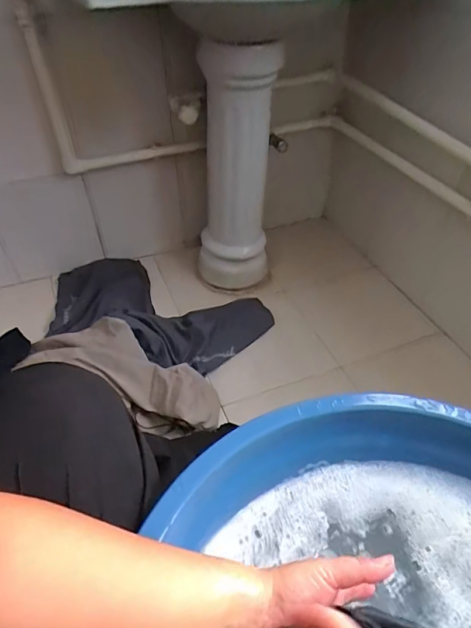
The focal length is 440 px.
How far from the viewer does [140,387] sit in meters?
0.968

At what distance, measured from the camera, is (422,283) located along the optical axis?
131.6 cm

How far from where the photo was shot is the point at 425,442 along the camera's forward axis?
0.478m

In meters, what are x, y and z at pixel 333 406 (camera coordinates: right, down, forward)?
(0.103, 0.098, 0.468)

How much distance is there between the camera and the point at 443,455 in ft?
1.567

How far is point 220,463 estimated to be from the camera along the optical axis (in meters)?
0.428

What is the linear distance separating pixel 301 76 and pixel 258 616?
1.240 m

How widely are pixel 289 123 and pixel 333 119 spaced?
0.142 metres

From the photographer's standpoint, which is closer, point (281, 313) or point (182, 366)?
point (182, 366)

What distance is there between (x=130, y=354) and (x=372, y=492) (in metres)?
0.672

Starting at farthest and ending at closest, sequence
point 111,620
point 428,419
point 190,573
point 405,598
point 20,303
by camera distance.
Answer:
point 20,303 > point 428,419 > point 405,598 > point 190,573 > point 111,620

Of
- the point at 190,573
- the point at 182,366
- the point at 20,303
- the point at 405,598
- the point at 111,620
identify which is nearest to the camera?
the point at 111,620

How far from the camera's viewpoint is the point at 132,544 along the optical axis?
0.312m

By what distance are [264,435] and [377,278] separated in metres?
1.003

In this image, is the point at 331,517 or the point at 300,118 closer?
the point at 331,517

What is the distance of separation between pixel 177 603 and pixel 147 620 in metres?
0.021

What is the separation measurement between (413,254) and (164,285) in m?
0.737

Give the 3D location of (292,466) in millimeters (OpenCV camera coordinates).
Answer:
(61, 164, 476)

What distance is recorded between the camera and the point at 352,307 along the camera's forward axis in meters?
1.350

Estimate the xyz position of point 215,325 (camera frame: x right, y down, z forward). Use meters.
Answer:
(-0.051, 0.031, 1.129)

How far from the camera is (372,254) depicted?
135.2 cm

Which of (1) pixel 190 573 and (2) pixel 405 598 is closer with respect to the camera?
(1) pixel 190 573

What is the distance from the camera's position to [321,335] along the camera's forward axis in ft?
4.532
